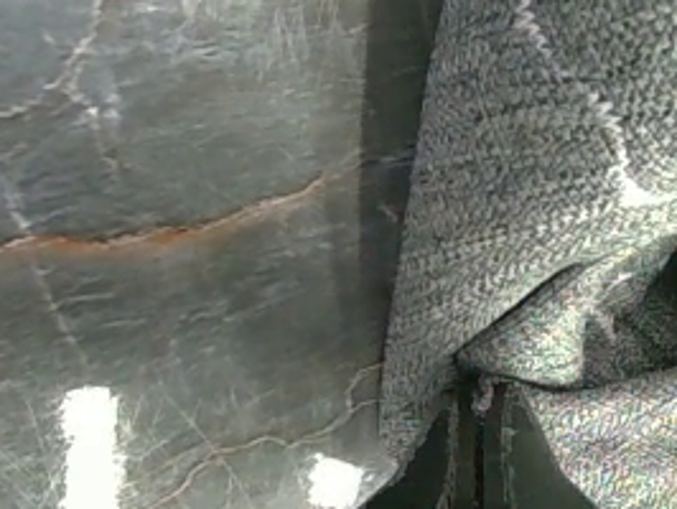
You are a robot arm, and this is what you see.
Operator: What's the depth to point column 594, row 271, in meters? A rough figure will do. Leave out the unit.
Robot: 0.13
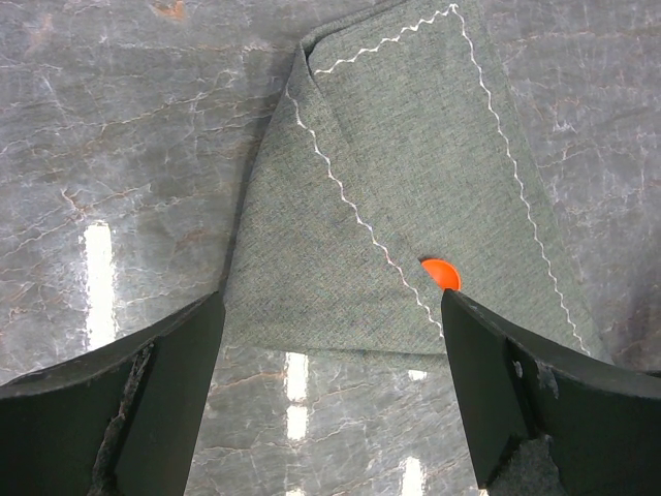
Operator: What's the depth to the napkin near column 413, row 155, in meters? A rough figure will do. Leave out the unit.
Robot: 0.34
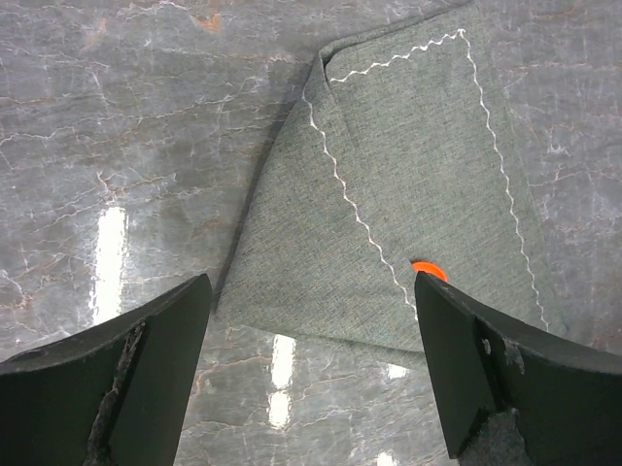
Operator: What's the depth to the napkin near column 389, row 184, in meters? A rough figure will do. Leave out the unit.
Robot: 0.34
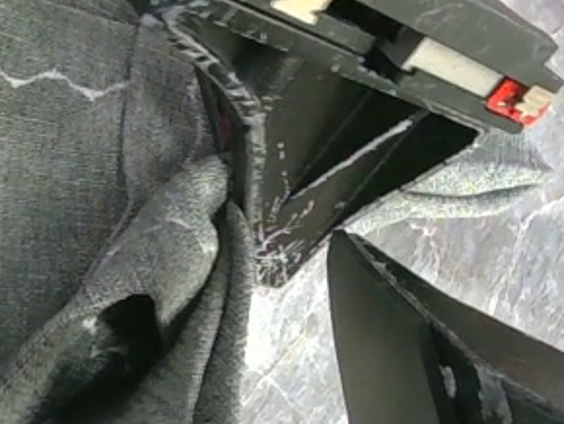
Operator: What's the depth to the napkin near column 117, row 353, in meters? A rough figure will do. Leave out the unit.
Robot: 0.18
